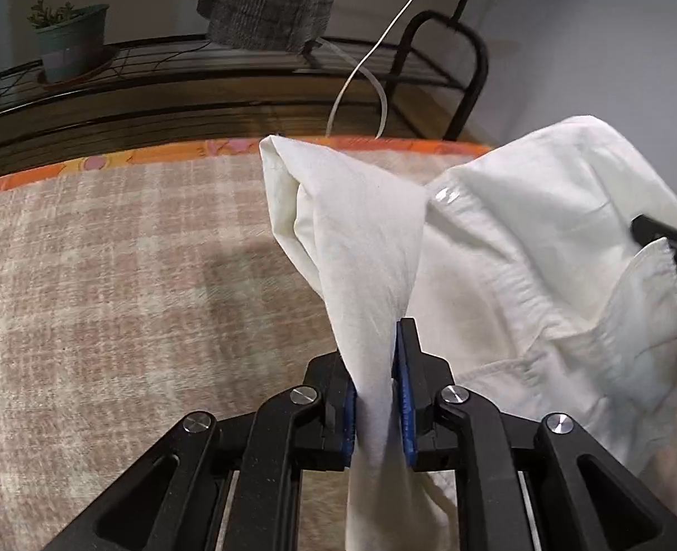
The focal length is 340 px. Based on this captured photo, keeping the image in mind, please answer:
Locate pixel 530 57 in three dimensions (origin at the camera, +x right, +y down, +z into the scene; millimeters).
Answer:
(604, -691, 814)

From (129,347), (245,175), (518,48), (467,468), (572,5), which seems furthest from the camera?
(518,48)

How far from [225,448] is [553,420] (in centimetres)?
7.9

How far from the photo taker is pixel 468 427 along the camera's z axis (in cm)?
7.0

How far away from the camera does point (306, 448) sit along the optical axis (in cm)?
7.2

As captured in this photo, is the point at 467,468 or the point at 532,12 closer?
the point at 467,468

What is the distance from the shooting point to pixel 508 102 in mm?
948

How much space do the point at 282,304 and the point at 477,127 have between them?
3.965 ft

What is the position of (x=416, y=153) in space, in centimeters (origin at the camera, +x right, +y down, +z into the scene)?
(6.6, -10.4, 27.7)

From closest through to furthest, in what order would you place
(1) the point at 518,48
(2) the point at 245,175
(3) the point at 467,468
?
(3) the point at 467,468, (2) the point at 245,175, (1) the point at 518,48

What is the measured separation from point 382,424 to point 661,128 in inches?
37.98

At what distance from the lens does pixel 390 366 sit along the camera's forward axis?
109 millimetres

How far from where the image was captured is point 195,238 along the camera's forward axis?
6.92 inches

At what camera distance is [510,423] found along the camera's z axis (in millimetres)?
75

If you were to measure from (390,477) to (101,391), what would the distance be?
0.398 ft

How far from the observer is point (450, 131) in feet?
2.65

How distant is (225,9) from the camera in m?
0.32

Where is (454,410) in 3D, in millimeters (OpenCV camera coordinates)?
(27, 33, 76)

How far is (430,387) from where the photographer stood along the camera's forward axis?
8.9 cm

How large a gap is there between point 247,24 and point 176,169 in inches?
10.16

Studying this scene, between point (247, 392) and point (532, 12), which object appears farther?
point (532, 12)

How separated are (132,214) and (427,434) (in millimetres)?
188
